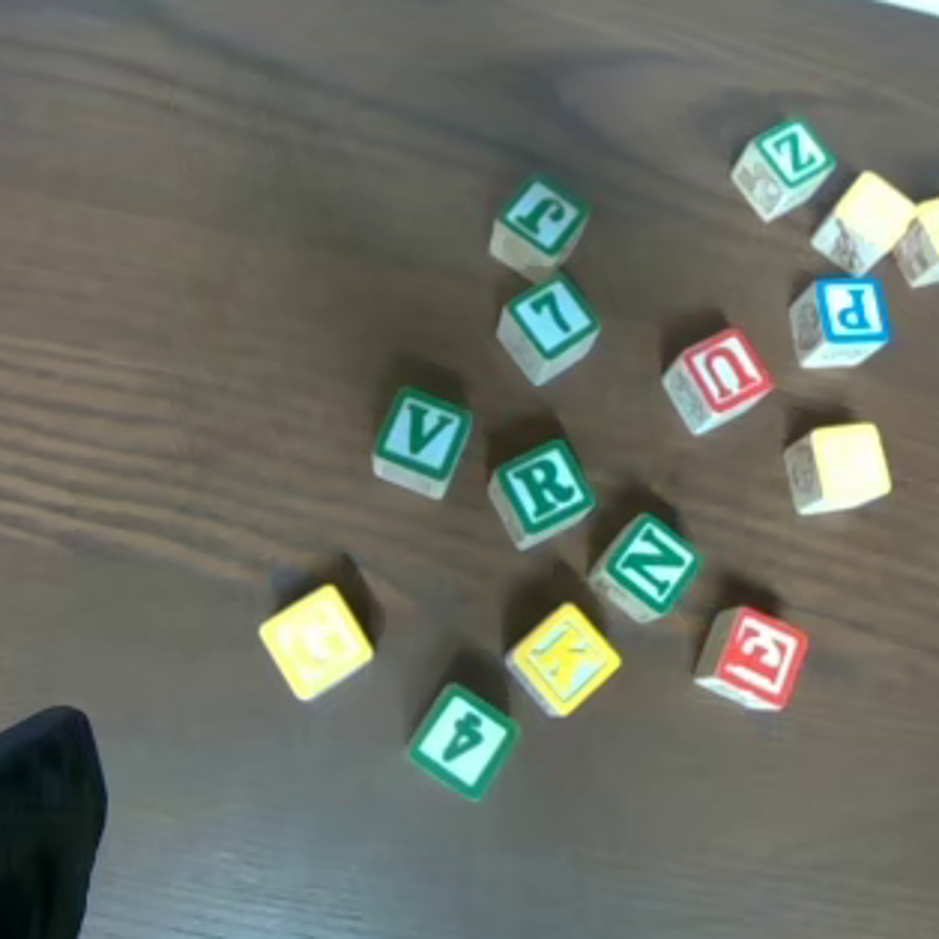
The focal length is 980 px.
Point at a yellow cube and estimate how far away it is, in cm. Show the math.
Position in the image: (318, 644)
Endpoints: (280, 665), (354, 619)
Apparent span = sqrt((354 - 280)**2 + (665 - 619)**2) = 87 px
Real span ~ 2.9 cm
Depth = focal length * real span / apparent span = 980 * 2.9 / 87 = 32.7 cm
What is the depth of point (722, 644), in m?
0.372
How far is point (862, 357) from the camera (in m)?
0.436
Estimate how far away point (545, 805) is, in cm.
36.8
